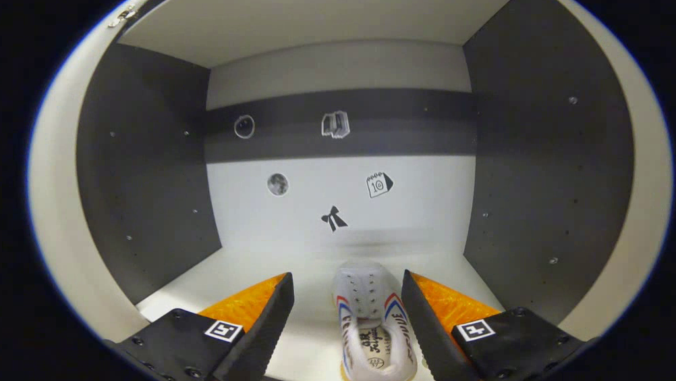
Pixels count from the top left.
distance from the spot at pixel (x=250, y=277) to the spot at pixel (x=297, y=170) (centimeters): 22.0
distance from the spot at pixel (x=195, y=301) to the spot at pixel (x=171, y=222) (centimeters): 14.9
distance from the spot at pixel (x=205, y=238) to the spot at pixel (x=273, y=50) (centimeters): 42.1
the spot at pixel (x=273, y=50) observed depth (centimeters): 29.2
